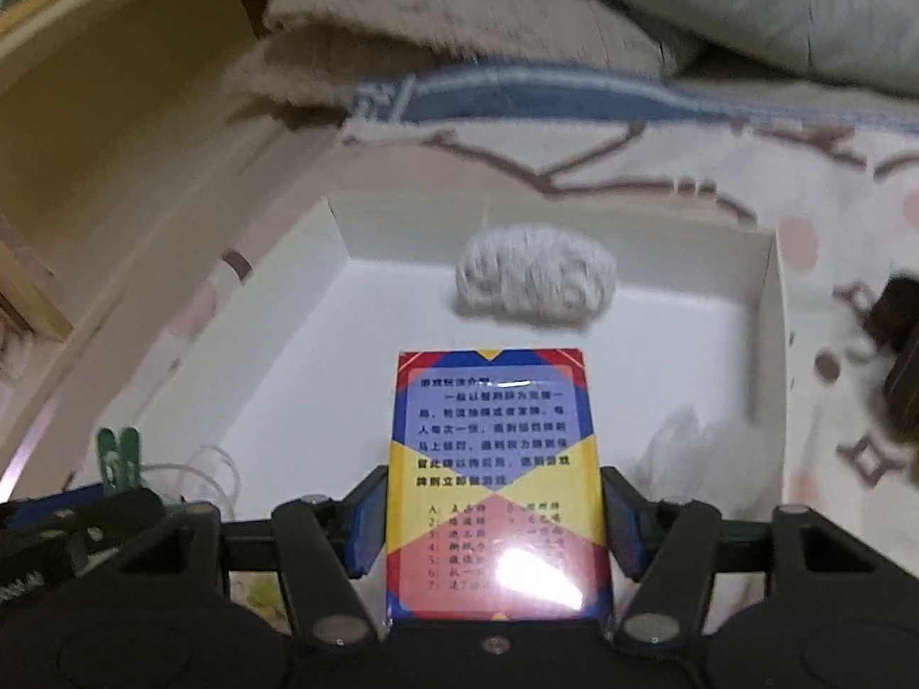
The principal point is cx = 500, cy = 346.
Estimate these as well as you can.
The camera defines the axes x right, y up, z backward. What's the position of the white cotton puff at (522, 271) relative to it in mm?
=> (11, 37, -255)
